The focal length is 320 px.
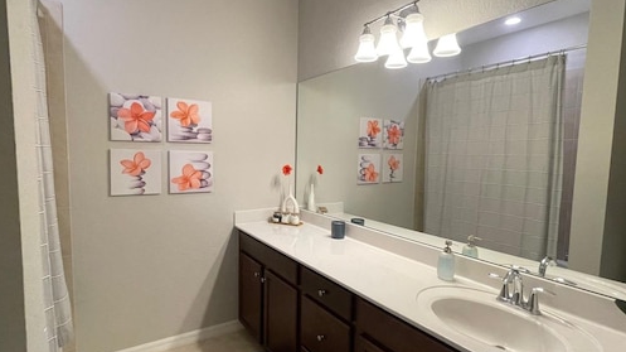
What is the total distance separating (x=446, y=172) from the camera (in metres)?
1.83

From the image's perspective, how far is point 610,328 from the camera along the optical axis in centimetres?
111

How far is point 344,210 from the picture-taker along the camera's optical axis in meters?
2.50

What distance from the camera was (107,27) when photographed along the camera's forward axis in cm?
197

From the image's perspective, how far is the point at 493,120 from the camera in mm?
1604

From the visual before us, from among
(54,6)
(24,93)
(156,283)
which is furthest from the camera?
(156,283)

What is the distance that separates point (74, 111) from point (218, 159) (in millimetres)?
907

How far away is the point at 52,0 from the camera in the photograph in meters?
1.80

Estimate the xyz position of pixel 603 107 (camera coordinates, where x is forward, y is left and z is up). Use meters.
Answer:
(1.19, -1.04, 0.24)

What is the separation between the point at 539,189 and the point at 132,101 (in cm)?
229

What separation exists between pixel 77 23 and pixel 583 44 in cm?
252

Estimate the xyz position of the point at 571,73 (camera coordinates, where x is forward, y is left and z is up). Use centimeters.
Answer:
(128, -100, 40)

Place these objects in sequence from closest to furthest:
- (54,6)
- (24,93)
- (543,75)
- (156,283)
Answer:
(24,93) → (543,75) → (54,6) → (156,283)

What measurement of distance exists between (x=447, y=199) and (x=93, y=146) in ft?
6.98

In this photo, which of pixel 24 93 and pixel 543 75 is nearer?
pixel 24 93

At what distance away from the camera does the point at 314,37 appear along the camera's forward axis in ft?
8.27

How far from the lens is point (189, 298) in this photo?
2356mm

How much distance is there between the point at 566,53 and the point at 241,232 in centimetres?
213

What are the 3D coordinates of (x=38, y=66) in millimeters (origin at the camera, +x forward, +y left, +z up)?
(1456, 1262, 501)

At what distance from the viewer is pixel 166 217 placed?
2.23 metres

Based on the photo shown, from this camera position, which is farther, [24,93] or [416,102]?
[416,102]

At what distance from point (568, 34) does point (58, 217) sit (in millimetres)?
2658

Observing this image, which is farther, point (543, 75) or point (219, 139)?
point (219, 139)
